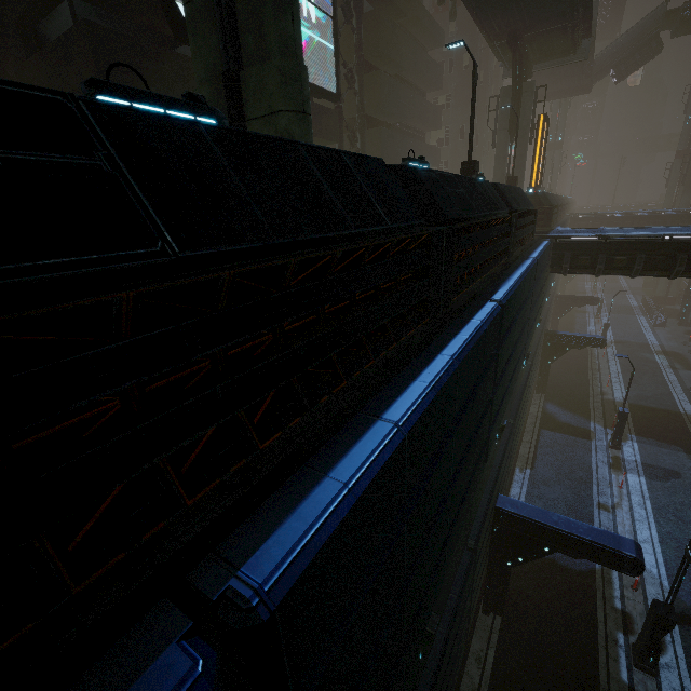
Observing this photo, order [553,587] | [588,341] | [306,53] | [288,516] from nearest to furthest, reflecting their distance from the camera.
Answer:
[288,516] → [553,587] → [306,53] → [588,341]

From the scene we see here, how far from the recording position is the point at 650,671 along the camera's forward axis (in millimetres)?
10352

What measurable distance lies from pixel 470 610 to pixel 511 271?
8.92m

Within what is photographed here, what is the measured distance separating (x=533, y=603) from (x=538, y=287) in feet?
37.7

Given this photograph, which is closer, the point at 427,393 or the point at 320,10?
the point at 427,393

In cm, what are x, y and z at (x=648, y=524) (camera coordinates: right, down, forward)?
(1338, 790, 1527)

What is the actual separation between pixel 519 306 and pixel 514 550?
25.3ft

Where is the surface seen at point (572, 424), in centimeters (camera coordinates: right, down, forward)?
(1470, 513, 2234)

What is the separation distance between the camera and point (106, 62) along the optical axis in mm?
9539

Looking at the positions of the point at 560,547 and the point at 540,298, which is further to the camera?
the point at 540,298

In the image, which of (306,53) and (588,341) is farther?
(588,341)

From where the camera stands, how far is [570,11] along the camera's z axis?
18.8 metres

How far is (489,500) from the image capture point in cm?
958

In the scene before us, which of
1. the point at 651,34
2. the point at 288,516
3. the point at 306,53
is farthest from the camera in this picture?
the point at 651,34

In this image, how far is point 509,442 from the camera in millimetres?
11938

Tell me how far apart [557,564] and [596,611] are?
181cm

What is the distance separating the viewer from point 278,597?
5.27ft

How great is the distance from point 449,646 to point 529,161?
8868cm

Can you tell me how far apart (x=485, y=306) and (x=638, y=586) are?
14622mm

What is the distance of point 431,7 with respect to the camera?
33219 mm

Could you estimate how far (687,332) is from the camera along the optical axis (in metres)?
36.3

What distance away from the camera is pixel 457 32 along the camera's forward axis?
33.2 meters

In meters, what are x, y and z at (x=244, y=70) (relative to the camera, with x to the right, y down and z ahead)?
(-1.54, -4.20, 5.28)
